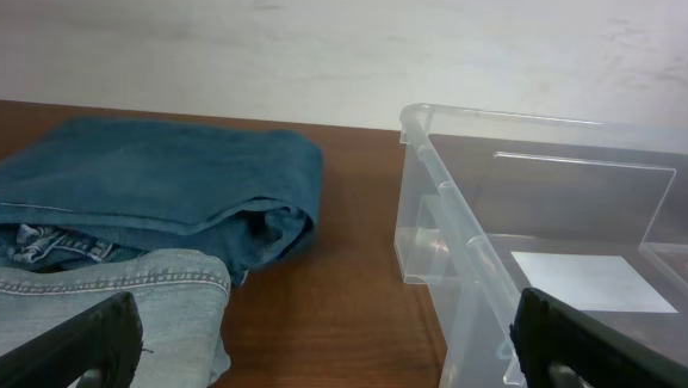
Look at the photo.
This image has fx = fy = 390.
TCP approach distance the container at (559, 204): 271 millimeters
the blue garment at (152, 185) forward offset from fingertips along the gripper's pointing direction: 228 millimeters
L/R offset from the fingertips to the blue garment at (152, 185): Left by 157 millimeters
L/R of the container w.r.t. gripper: Right
